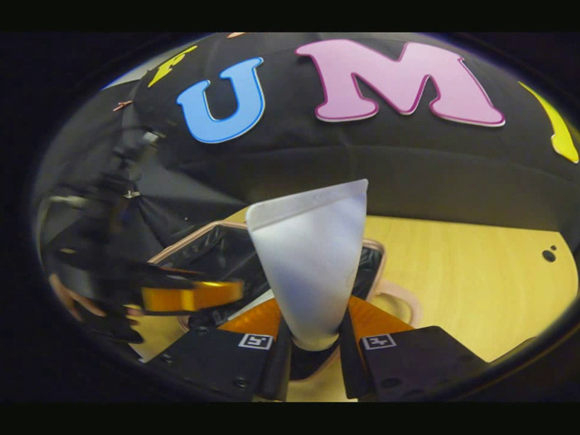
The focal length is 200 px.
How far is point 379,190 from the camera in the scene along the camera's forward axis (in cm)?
38.8

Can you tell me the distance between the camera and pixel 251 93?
34.9cm

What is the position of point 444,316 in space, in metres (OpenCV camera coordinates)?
(0.205, 0.155, 0.159)

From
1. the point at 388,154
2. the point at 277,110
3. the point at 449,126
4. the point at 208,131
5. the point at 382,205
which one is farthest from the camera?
the point at 208,131

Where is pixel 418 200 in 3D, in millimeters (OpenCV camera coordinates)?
(281, -44, 351)

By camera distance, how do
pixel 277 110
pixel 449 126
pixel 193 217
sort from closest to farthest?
pixel 449 126, pixel 277 110, pixel 193 217

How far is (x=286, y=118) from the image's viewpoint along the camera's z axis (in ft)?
1.203

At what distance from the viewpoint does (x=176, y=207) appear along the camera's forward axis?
732 mm

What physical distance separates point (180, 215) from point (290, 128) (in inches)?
26.44

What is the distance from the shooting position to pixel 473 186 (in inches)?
9.86

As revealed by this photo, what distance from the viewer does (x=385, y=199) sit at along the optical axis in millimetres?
397

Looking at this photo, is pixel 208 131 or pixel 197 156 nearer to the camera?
pixel 208 131

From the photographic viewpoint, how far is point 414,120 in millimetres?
242

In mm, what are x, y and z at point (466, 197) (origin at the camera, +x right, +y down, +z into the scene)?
(372, -54, 273)

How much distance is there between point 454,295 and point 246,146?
1.908 feet

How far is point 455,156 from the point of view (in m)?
0.239

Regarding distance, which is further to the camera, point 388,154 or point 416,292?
point 388,154

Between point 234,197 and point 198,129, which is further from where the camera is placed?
point 234,197

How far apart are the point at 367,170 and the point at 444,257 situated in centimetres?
25.4

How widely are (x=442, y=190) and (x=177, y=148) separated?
0.762 meters

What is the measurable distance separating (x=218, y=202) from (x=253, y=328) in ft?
2.301

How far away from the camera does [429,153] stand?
0.269 m

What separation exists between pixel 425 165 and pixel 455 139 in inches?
3.64
